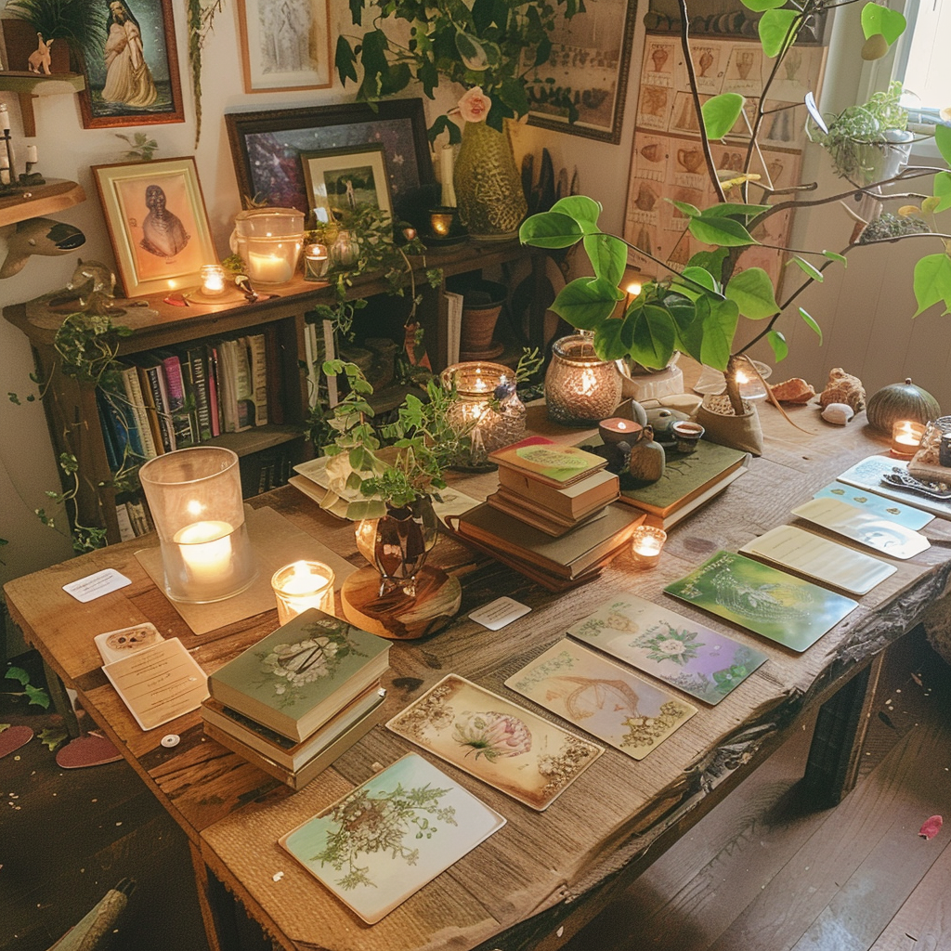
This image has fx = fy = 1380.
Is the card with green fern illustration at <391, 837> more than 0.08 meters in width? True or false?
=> true
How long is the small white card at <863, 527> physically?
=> 0.17 meters
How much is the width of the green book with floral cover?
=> 0.10 meters
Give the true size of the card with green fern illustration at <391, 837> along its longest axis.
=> 0.17 meters
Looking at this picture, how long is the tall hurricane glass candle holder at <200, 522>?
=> 0.17 meters
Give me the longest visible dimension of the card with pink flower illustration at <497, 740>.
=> 0.18 meters
